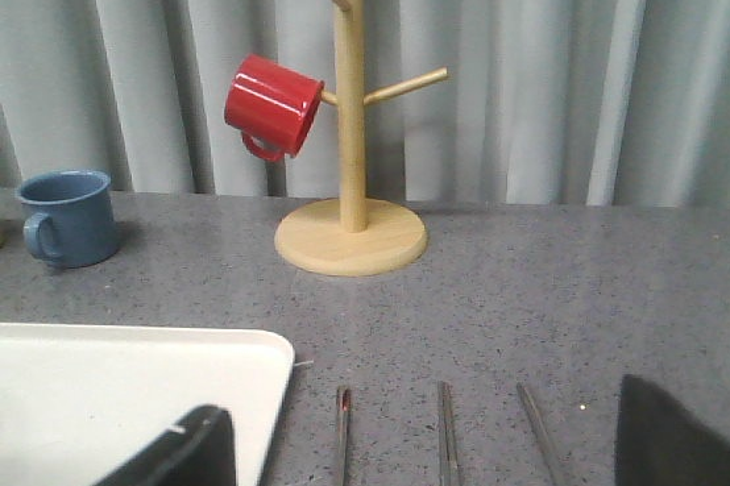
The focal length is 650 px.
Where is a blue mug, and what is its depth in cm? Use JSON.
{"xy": [66, 217], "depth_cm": 55.7}
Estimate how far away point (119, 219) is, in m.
0.661
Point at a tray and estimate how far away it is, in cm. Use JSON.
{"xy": [107, 390], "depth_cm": 44.1}
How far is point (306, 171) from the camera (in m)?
0.724
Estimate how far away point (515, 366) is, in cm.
47.7
